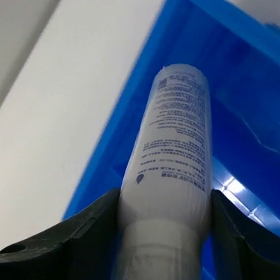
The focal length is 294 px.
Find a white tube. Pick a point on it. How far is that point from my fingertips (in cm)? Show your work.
Where the fingertips would meet: at (165, 195), depth ≈ 14.9 cm
White tube: at (170, 168), depth ≈ 13.2 cm
Ahead = object depth - fingertip depth = 13.2 - 14.9 = -1.7 cm
Right of the fingertips ≈ 0.3 cm
Down from the fingertips ≈ -1.4 cm
Straight-line distance = sqrt(ahead^2 + right^2 + down^2) = sqrt((-1.7)^2 + 0.3^2 + (-1.4)^2) = 2.2 cm
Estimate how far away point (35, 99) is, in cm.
43.1
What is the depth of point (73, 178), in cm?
41.8
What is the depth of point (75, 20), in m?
0.355
